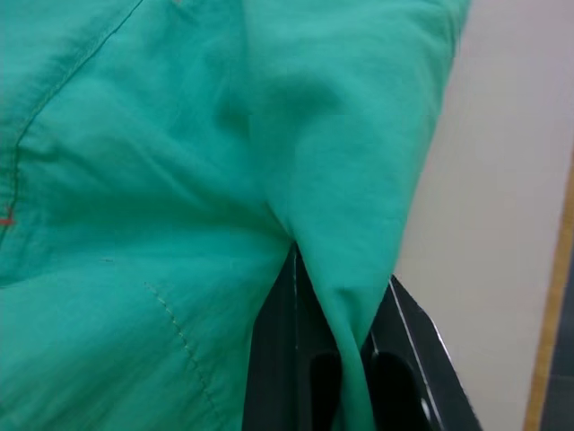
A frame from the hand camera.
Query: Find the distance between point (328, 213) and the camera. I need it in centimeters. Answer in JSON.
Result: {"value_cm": 7.2}
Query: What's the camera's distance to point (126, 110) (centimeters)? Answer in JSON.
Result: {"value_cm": 9.3}
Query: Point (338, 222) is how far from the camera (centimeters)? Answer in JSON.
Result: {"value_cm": 7.0}
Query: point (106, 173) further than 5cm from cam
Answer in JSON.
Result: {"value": true}
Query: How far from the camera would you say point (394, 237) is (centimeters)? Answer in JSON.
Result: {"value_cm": 7.0}
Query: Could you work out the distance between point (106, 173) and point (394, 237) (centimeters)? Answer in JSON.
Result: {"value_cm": 6.9}
